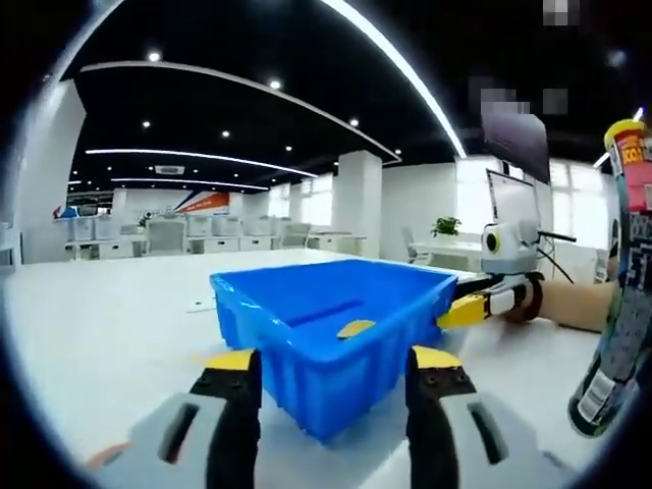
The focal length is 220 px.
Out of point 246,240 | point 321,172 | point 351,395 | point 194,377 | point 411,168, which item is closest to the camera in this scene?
point 351,395

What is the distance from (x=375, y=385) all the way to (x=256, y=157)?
18.950 feet

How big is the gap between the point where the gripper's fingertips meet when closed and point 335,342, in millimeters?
101

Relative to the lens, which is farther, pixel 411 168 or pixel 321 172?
pixel 321 172

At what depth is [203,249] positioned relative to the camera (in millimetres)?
1939

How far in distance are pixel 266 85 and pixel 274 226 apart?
192.2cm

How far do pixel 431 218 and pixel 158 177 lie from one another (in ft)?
25.415

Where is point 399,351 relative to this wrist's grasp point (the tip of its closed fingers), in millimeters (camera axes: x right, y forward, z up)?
(46, 3, -19)

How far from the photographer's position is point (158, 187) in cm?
520.6

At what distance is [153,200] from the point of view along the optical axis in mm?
5132

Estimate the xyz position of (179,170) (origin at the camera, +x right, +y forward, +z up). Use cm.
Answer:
(-447.3, 475.6, 222.4)

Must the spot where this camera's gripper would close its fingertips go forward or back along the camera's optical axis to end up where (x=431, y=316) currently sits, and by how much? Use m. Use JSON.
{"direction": "forward", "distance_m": 0.043}

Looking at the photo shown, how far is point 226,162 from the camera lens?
16.392ft

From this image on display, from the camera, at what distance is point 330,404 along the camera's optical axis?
84 millimetres

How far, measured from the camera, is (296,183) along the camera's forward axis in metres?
6.260

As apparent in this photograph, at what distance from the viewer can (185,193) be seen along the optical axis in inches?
225.92

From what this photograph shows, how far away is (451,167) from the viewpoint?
421.5 centimetres

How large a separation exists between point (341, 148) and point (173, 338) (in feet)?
16.432

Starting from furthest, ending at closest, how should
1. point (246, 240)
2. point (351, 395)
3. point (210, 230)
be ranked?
point (246, 240) > point (210, 230) > point (351, 395)

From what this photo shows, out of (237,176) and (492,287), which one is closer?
(492,287)

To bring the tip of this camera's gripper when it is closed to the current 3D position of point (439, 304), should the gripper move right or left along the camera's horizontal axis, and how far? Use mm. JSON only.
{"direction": "right", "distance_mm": 101}

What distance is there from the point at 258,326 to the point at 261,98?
3.616 metres

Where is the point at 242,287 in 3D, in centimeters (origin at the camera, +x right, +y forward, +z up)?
(-9.4, 20.6, -4.1)

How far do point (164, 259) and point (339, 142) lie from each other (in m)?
4.388

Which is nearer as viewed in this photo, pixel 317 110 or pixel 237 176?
pixel 317 110

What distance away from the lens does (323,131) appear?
3.830 metres

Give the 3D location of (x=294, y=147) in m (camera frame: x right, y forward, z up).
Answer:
(-0.913, 4.544, 2.318)
